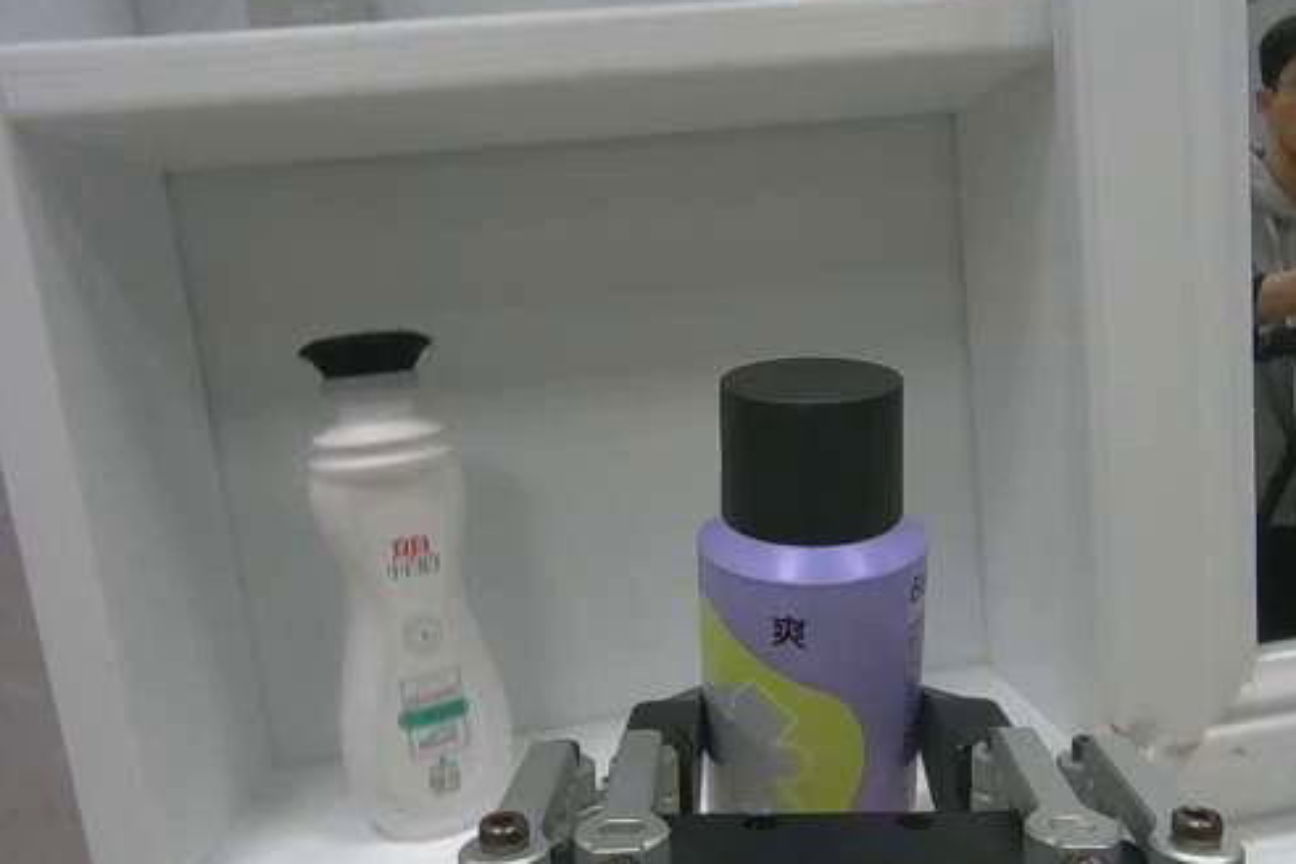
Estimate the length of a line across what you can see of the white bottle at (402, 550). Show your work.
Actual span ≈ 14.9 cm
Edges: (374, 330), (439, 836)
Span in pixels = √((439 - 374)² + (836 - 330)²) = 510 px
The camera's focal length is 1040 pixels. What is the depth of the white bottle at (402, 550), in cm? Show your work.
Distance from the camera = focal length · actual span / span in pixels = 1040 · 14.9 / 510 = 30.4 cm
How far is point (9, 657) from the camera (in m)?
0.352
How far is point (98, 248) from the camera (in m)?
0.282
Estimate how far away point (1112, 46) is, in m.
0.261
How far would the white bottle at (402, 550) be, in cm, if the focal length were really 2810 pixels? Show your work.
Distance from the camera = focal length · actual span / span in pixels = 2810 · 14.9 / 510 = 82.1 cm
